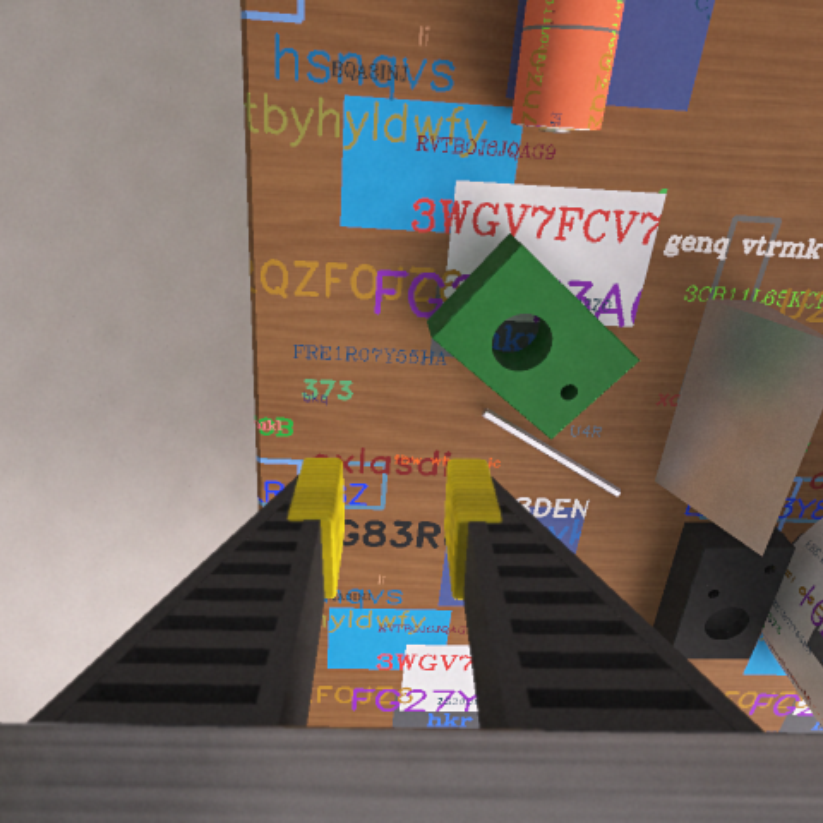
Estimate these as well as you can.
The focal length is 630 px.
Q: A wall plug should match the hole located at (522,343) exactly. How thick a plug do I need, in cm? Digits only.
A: 2.1
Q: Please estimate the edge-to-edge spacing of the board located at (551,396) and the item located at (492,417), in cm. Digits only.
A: 0.7
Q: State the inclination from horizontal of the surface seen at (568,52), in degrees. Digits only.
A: 14
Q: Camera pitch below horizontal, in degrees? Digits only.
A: 63
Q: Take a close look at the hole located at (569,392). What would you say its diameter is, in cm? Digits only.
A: 0.6
